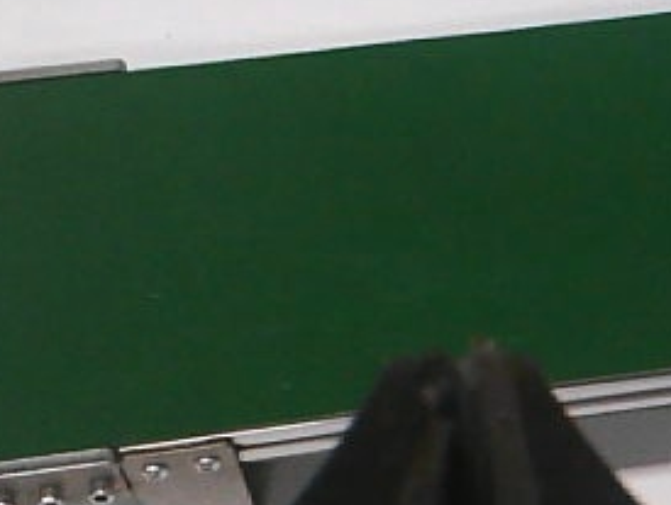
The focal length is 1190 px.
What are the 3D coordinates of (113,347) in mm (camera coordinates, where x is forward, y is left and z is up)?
(386, 69, -29)

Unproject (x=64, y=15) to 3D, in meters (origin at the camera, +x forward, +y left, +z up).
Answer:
(0.561, 0.124, 0.109)

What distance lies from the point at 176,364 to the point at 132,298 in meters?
0.029

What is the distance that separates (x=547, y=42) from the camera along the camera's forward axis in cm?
44.0

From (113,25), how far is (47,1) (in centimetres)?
3.6

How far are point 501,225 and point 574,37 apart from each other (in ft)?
0.296

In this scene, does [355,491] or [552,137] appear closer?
[355,491]

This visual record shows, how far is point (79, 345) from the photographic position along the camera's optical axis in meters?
0.387

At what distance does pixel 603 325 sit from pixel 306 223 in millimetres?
105

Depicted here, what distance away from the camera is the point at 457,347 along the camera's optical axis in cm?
37.2

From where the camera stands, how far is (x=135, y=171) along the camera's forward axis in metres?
0.423

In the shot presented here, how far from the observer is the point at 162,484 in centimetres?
38.4

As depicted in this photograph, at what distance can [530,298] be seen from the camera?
1.256ft

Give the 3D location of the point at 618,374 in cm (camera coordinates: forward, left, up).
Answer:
(36.6, -8.7, -3.8)

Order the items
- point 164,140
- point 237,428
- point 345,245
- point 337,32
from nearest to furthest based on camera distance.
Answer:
point 237,428, point 345,245, point 164,140, point 337,32

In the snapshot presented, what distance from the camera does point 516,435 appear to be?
0.328 ft

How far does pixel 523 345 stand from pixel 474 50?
12.5 cm

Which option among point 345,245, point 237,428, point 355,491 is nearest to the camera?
point 355,491

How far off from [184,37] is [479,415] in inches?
18.22

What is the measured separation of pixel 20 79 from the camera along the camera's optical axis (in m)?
0.448

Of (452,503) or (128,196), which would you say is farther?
(128,196)

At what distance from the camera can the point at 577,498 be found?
0.089 meters

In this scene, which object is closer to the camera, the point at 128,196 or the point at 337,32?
the point at 128,196
